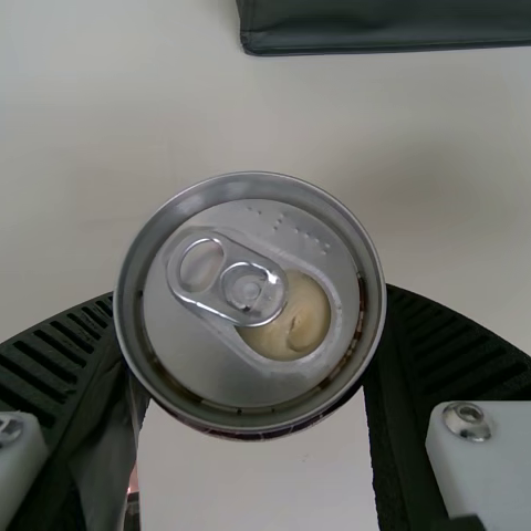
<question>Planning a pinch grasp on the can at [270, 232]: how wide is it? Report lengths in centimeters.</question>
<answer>Approx. 6.3 cm</answer>
